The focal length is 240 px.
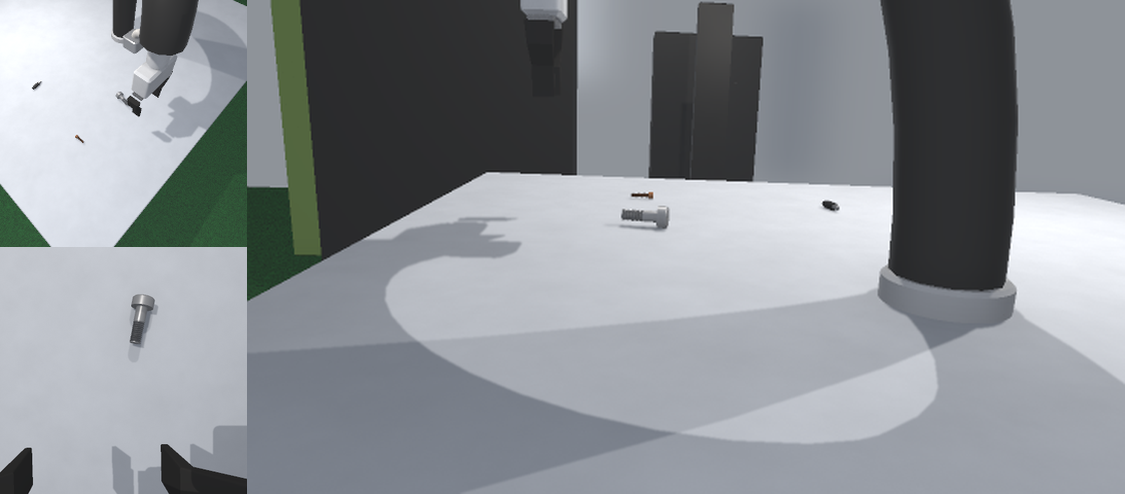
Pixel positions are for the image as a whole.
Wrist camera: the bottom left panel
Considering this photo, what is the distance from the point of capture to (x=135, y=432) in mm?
260

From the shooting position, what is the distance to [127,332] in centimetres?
26.0

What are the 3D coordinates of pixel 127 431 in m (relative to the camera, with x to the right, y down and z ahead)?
(0.004, 0.065, 0.259)

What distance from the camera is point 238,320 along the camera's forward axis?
272mm

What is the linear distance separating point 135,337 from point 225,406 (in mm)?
121

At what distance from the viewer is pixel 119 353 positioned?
259 mm

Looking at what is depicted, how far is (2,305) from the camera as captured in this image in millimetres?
246

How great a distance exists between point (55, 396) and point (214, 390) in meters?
0.171

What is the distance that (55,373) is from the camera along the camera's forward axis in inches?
9.90

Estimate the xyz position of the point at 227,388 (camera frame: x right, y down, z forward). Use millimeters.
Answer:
(110, 19, 270)

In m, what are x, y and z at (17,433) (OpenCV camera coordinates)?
(-0.114, 0.068, 0.247)

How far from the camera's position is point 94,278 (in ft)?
0.841

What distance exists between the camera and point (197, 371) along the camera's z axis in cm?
26.7

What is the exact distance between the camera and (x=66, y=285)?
0.253m
